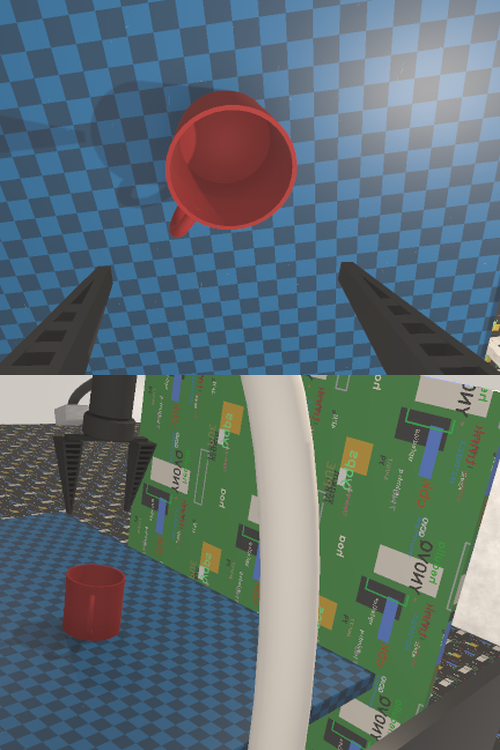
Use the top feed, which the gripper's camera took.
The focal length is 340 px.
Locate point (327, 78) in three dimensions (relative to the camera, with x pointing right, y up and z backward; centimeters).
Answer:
(6.4, 9.3, -29.5)

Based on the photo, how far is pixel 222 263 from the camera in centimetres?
35.3

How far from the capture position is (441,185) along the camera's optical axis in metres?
0.347

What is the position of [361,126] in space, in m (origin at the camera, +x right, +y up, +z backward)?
(0.097, 0.055, -0.315)

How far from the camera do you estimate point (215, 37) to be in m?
0.272

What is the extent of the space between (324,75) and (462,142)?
0.476 feet

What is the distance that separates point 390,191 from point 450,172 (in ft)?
0.184

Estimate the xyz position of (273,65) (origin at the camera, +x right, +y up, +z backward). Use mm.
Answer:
(18, 102, -285)

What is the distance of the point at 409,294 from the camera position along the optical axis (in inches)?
15.55

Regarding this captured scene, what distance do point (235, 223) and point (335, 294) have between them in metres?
0.199

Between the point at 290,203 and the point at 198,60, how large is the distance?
15.8cm

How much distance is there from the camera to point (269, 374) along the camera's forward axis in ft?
1.380

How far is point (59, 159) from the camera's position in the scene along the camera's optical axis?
11.45 inches

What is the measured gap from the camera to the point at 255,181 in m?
0.295

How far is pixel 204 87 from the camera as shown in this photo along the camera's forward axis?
285 millimetres

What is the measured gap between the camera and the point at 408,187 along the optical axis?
0.344m
